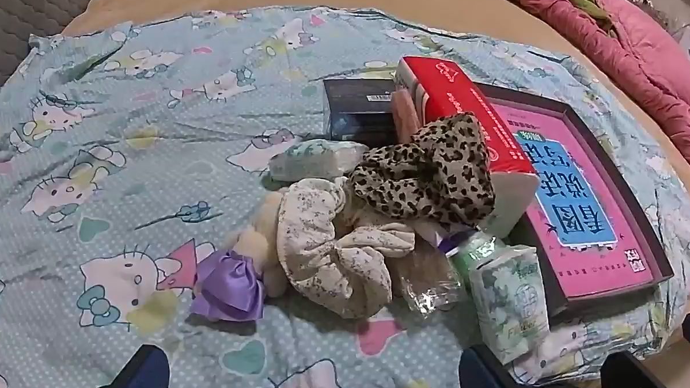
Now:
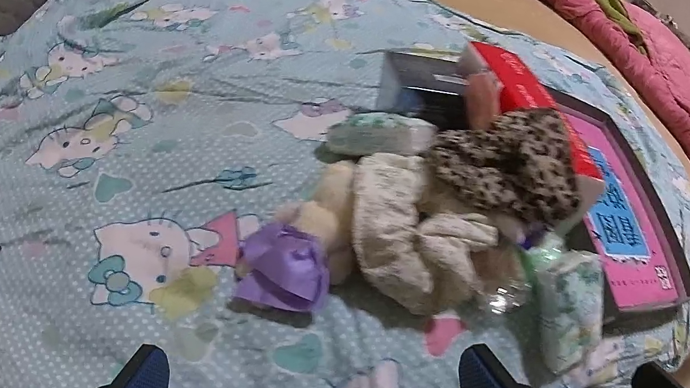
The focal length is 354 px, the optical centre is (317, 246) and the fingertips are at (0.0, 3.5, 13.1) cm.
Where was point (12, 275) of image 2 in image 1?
[16, 307]
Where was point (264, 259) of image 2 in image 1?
[209, 280]
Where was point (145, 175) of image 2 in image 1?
[120, 216]
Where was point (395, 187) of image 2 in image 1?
[313, 209]
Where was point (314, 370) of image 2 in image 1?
[259, 371]
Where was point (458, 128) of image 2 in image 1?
[385, 145]
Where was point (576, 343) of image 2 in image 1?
[519, 336]
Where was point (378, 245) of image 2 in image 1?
[300, 260]
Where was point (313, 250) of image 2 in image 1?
[248, 269]
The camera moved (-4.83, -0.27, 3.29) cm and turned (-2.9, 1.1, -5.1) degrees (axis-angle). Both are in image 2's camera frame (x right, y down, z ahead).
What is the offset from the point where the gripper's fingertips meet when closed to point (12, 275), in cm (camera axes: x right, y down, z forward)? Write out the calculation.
Same point in image 1: (16, 307)
Lens distortion: too large to triangulate
Depth ≈ 18.5 cm
Right of the camera ≈ -22.0 cm
Down from the camera ≈ 2.1 cm
From the fingertips = (right, down, depth) - fingertips = (-22.0, 2.1, 18.5) - (0.0, 3.5, 13.1) = (-22.0, -1.4, 5.4) cm
Between the fingers? no
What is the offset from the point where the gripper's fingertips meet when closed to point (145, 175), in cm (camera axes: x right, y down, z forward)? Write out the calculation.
Same point in image 1: (120, 216)
Lens distortion: too large to triangulate
Depth ≈ 24.6 cm
Right of the camera ≈ -13.2 cm
Down from the camera ≈ -5.5 cm
From the fingertips = (right, down, depth) - fingertips = (-13.2, -5.5, 24.6) - (0.0, 3.5, 13.1) = (-13.2, -9.0, 11.5) cm
Between the fingers? no
